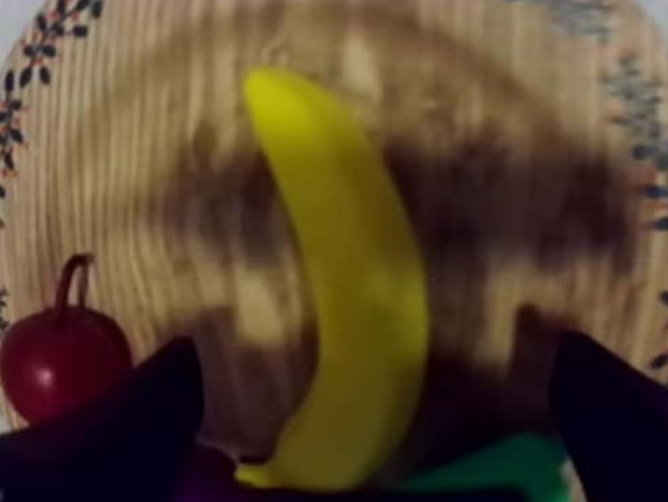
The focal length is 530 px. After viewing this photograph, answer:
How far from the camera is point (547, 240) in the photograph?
0.17 metres

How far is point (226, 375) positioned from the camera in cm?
20.7

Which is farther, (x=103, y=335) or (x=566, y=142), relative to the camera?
(x=103, y=335)

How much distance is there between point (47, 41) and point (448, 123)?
0.17 m

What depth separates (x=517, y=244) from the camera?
0.18m

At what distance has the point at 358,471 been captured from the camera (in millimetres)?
172

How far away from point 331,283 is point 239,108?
0.07 meters

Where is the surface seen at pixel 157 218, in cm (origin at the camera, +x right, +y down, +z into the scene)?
(-6.9, -1.3, 19.9)

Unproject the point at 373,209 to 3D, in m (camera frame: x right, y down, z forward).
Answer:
(0.012, -0.012, 0.155)

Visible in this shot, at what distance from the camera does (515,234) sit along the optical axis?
0.18 m

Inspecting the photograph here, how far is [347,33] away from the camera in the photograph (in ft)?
0.57

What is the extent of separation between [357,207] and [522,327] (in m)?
0.08

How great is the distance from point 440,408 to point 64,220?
0.17 meters

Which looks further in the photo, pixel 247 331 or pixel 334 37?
pixel 247 331

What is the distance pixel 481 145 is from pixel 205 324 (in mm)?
124

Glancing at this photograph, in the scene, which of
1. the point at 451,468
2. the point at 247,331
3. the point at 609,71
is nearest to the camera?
the point at 609,71

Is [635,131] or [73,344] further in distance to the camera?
[73,344]

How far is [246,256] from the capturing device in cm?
19.6

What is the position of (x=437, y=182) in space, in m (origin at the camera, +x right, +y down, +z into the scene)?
(0.036, -0.024, 0.179)

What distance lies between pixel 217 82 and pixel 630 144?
0.488 ft

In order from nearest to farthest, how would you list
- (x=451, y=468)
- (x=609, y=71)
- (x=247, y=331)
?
(x=609, y=71) < (x=451, y=468) < (x=247, y=331)

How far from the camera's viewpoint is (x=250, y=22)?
178 mm

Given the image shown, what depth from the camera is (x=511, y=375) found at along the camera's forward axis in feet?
0.61
